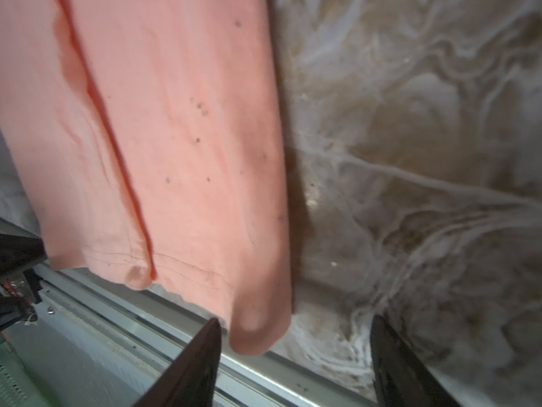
Q1. What move in the plane normal to the approach direction makes the tool tip face the cloth at (128, 82) head-on?
A1. 2.8 inches left, 3.3 inches up

Q2. I want to know how far the cloth at (128, 82) is from the camera.
A2. 4.0 inches

